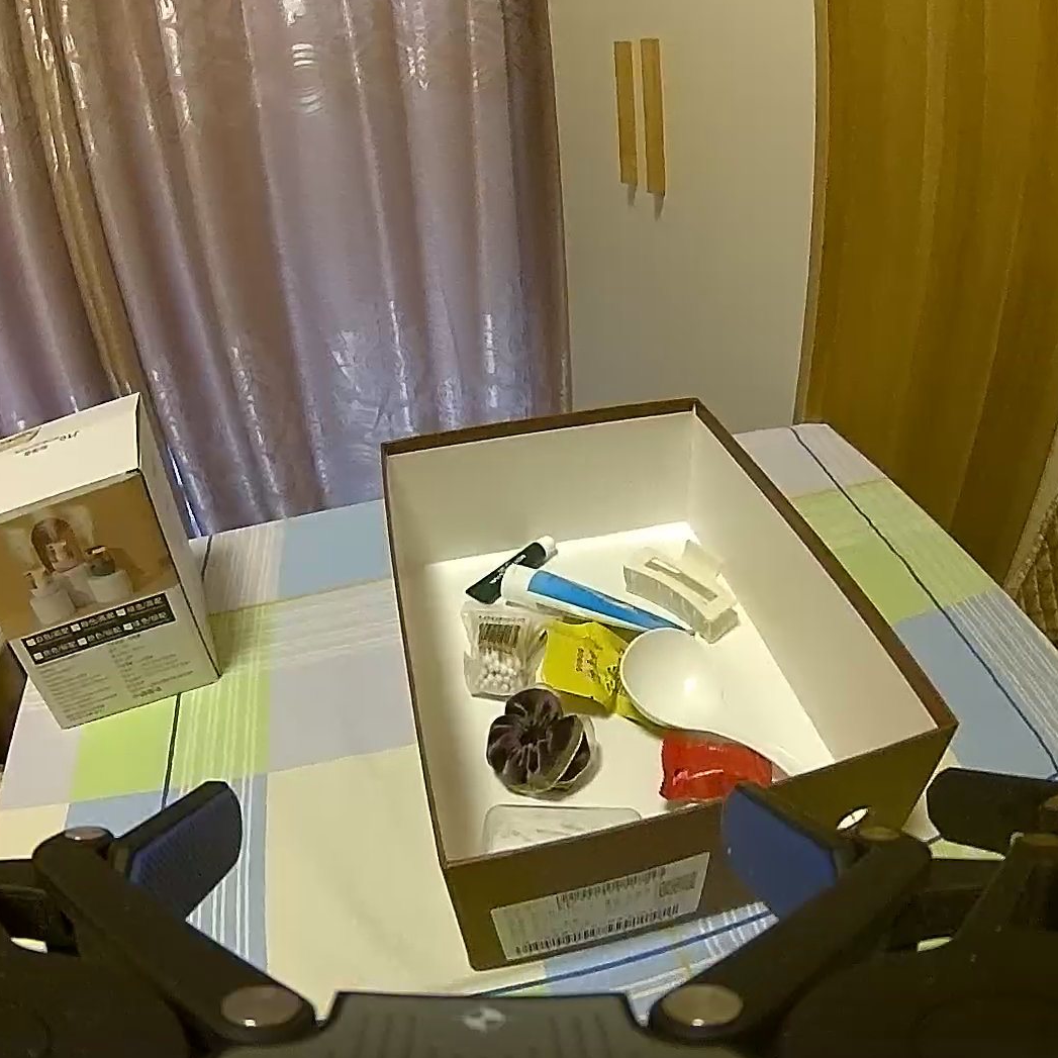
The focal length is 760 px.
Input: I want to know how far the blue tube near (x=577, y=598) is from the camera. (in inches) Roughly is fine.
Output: about 20 inches
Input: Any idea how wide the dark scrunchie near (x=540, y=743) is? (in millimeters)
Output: about 62 millimeters
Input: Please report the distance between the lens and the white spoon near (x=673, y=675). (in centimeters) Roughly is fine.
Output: about 46 centimeters
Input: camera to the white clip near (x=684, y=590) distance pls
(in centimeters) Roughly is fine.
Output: about 51 centimeters
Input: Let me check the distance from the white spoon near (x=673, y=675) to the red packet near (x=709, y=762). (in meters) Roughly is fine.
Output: about 0.07 meters
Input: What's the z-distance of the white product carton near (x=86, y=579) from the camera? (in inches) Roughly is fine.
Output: about 17 inches
